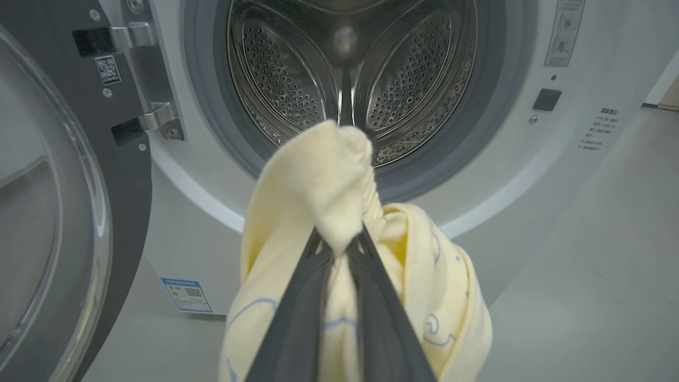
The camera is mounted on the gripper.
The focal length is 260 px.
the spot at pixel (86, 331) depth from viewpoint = 15.4 centimetres.
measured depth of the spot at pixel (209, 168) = 31.8 centimetres.
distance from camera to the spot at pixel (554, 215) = 33.5 centimetres.
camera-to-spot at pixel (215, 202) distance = 34.3 centimetres.
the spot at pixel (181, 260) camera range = 39.6 centimetres.
